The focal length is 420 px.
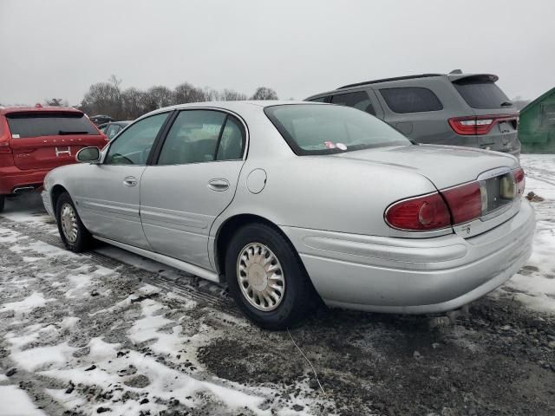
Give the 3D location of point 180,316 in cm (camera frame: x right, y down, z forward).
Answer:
(-67, 76, 290)

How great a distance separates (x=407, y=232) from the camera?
202cm

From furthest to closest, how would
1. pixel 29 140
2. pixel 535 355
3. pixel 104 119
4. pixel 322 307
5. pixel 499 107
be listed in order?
pixel 104 119 → pixel 29 140 → pixel 499 107 → pixel 322 307 → pixel 535 355

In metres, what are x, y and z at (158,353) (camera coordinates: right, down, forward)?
(-0.70, 0.85, 2.45)

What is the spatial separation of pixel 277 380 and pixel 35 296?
225 cm

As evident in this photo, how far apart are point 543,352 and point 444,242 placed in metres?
0.96

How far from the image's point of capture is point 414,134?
5473mm

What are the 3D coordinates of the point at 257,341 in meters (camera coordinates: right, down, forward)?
(-0.12, 0.82, 2.56)

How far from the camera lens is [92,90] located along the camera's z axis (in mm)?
71938

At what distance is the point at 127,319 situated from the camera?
9.52ft

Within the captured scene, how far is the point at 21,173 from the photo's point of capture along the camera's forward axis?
6348 millimetres

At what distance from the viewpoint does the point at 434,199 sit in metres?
2.03

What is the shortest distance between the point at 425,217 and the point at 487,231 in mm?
516

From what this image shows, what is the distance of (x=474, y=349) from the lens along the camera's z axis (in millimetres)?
2361

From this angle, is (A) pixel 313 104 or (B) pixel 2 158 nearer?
(A) pixel 313 104

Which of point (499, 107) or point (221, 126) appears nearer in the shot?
point (221, 126)

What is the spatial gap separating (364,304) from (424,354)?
47 centimetres

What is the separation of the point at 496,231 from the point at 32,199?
8.93 meters

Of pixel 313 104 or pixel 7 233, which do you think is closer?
pixel 313 104

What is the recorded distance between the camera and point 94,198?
4.00 meters

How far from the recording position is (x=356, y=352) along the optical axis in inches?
94.4

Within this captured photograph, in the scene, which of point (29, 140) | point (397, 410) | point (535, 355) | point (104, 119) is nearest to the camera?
point (397, 410)

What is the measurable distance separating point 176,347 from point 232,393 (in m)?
0.58
